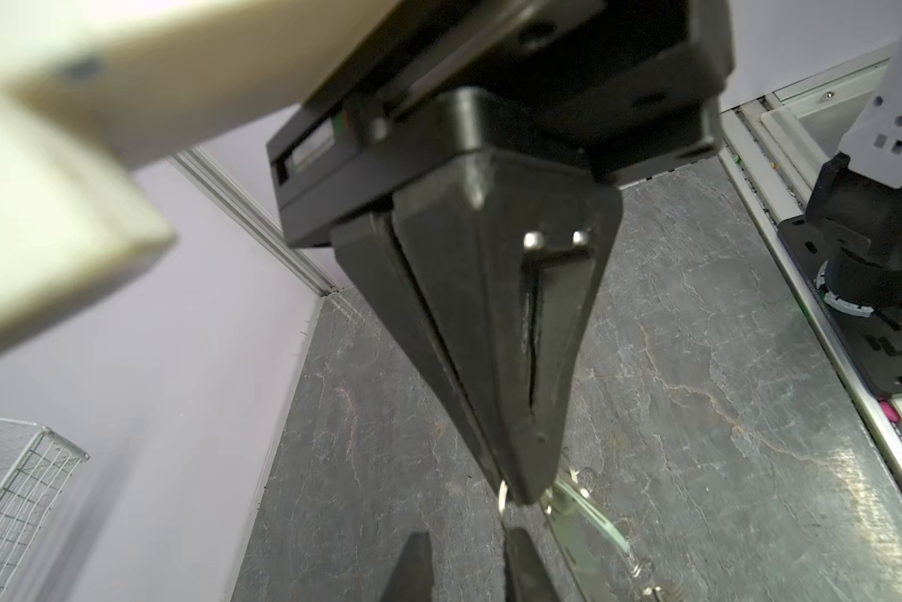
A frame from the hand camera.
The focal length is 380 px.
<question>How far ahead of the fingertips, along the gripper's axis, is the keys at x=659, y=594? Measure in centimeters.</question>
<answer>around 12.2 centimeters</answer>
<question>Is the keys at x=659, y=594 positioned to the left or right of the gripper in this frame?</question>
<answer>right</answer>
